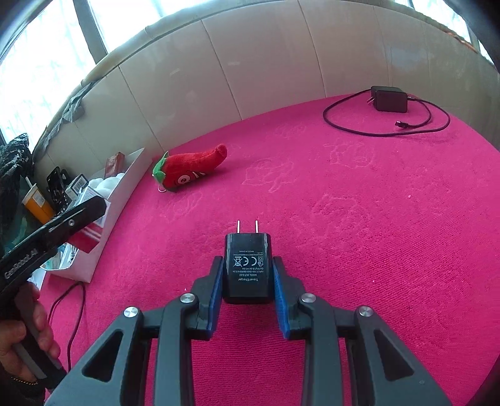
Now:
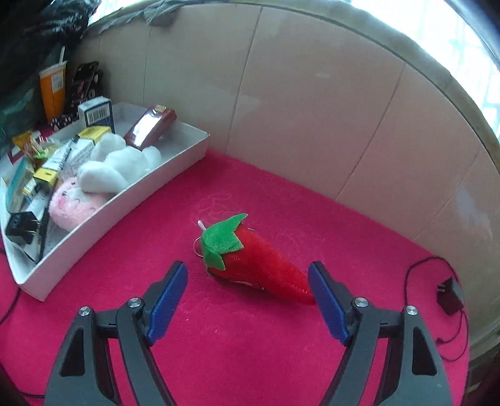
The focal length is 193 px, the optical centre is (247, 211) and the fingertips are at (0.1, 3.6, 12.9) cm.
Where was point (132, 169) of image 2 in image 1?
[111, 184]
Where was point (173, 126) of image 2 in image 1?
[126, 161]
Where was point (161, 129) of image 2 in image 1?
[120, 165]
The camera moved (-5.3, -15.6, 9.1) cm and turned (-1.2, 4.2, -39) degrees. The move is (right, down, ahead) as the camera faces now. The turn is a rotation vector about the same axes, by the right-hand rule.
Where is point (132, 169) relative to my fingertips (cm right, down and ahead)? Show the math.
In image 1: (111, 184)
Lens distortion: too large to triangulate
Depth ≈ 16.5 cm
Right of the camera ≈ -11.6 cm
Down from the camera ≈ -4.3 cm
Offset = (right, down, depth) - fingertips = (-11.6, -4.3, 16.5) - (0.1, 3.6, 12.9) = (-11.7, -7.9, 3.6) cm
Is that point where the fingertips would close? no
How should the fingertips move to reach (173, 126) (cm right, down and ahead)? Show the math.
In image 1: (126, 161)
Lens distortion: too large to triangulate
Depth ≈ 27.0 cm
Right of the camera ≈ -11.8 cm
Down from the camera ≈ -13.5 cm
Offset = (right, down, depth) - fingertips = (-11.8, -13.5, 27.0) - (0.1, 3.6, 12.9) = (-11.9, -17.1, 14.1) cm
Is that point where the fingertips would close? no
